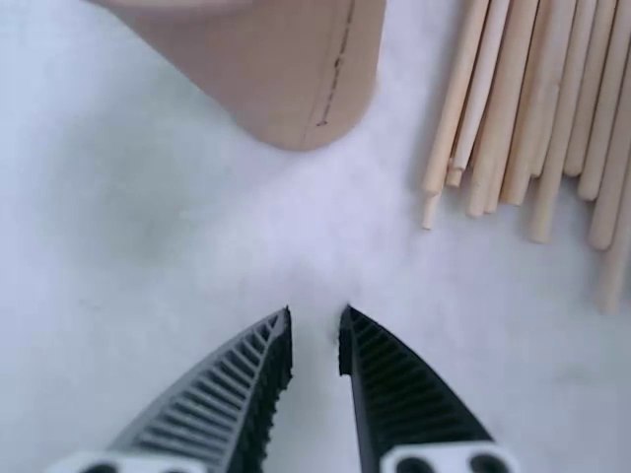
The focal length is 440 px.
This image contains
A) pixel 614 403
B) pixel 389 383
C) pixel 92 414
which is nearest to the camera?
pixel 389 383

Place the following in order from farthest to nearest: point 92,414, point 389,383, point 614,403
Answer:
point 92,414 > point 614,403 > point 389,383

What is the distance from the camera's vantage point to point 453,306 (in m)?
0.141

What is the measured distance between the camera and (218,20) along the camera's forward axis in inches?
2.95

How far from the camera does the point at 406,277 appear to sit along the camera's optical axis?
5.72 inches

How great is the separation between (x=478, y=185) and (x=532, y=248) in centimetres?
2.7

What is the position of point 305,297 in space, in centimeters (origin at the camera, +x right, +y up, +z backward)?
(-0.4, -2.0, -15.0)

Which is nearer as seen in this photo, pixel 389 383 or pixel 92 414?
pixel 389 383

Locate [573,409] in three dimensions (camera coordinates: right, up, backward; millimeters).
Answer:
(75, -51, -131)

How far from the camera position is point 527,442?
13.2 centimetres

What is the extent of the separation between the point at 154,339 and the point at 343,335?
7.4cm

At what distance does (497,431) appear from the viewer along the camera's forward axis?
0.439 feet

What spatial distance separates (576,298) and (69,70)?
0.670ft

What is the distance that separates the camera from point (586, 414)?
0.427ft

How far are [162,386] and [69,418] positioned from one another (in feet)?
0.119

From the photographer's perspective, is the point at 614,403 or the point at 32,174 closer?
the point at 614,403

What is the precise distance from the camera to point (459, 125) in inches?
5.66

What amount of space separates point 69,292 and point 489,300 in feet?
0.485

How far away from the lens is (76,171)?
6.82 inches

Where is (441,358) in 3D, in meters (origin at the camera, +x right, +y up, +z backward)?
(0.039, -0.038, -0.140)

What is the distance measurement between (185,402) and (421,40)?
13.8cm

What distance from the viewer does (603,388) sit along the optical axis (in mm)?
131

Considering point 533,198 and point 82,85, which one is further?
point 82,85
